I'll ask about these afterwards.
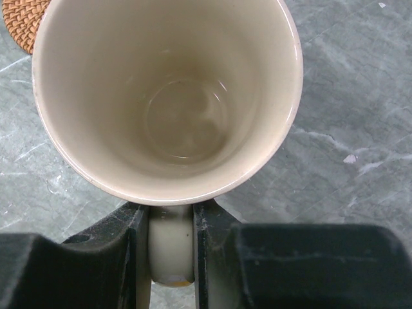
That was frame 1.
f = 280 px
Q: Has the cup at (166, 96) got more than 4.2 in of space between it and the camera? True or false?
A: true
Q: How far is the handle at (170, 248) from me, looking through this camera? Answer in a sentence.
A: It's roughly 4.2 in from the lens.
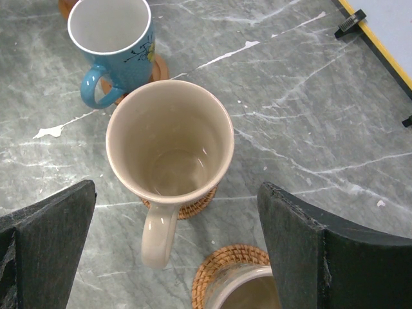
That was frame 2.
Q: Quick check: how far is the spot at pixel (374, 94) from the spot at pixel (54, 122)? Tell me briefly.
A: Roughly 16.6 in.
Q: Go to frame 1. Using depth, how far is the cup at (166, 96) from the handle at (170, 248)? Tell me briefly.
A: About 5.2 in apart.
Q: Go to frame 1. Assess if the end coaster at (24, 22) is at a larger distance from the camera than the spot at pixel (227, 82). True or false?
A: true
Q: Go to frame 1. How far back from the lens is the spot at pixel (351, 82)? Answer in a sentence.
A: I'd estimate 9.6 in.
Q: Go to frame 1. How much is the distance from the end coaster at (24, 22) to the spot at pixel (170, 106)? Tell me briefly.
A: Estimated: 6.0 in.
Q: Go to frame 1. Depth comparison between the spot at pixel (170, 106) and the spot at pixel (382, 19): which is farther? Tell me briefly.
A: Looks like the spot at pixel (382, 19).
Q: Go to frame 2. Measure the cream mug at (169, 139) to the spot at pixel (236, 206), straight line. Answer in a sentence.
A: The distance is about 4.5 in.
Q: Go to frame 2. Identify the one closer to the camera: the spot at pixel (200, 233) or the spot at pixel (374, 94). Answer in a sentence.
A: The closer one is the spot at pixel (200, 233).
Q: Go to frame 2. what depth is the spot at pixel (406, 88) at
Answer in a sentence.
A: The camera is 15.2 in from the spot at pixel (406, 88).
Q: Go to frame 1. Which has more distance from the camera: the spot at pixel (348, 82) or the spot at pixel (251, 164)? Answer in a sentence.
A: The spot at pixel (348, 82) is the more distant one.
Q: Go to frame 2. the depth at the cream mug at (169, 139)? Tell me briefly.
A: Around 11.4 in.
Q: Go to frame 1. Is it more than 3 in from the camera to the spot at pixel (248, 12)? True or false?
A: true
